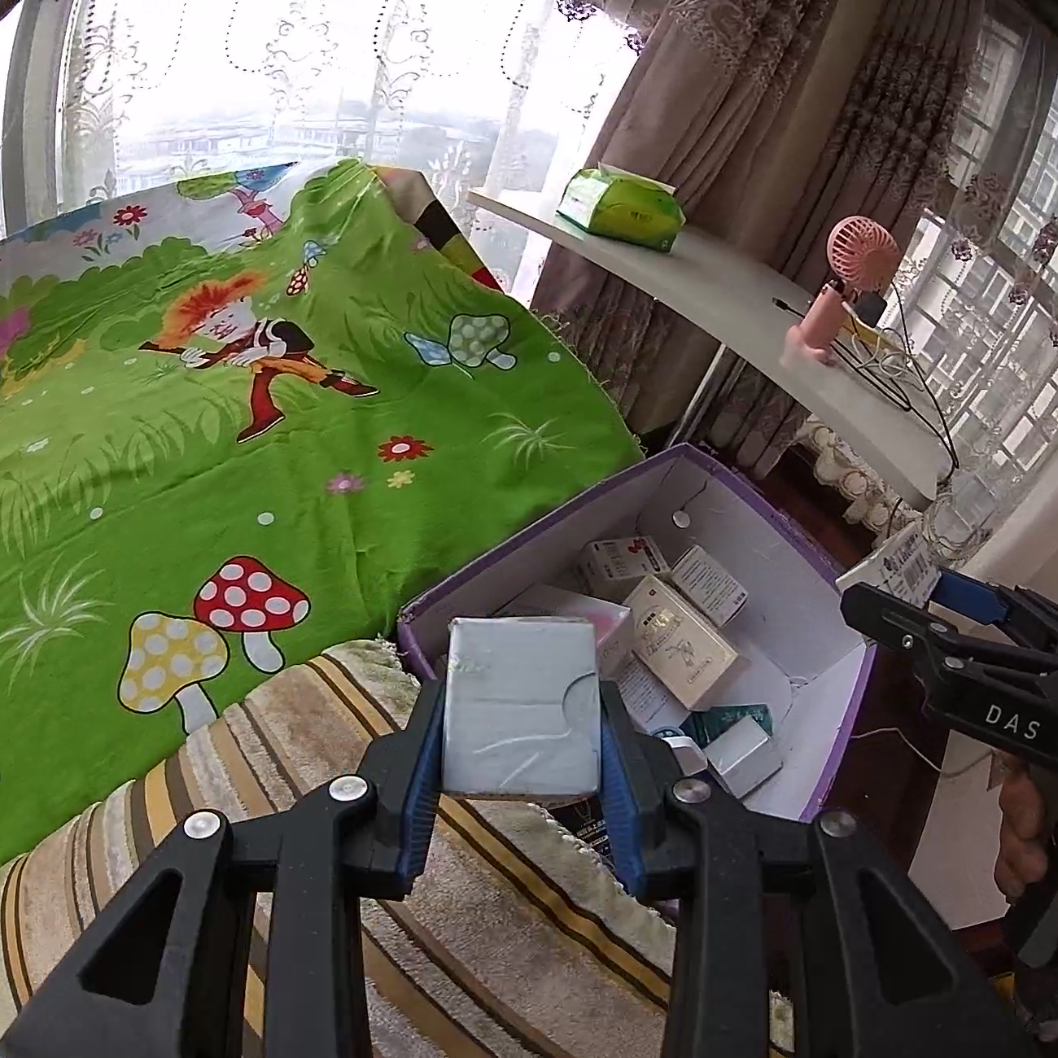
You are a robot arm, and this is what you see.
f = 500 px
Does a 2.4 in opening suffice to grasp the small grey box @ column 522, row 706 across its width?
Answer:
yes
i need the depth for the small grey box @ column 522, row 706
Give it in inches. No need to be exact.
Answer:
Close to 4 in.
